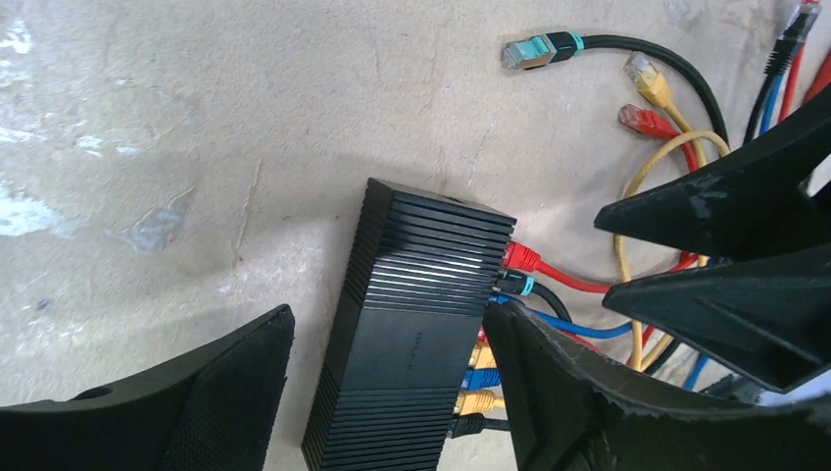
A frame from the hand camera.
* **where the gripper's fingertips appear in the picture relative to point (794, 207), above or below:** below
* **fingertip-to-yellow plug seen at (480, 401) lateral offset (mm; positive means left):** -41
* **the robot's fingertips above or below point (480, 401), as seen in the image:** above
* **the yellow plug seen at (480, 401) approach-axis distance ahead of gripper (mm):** 7
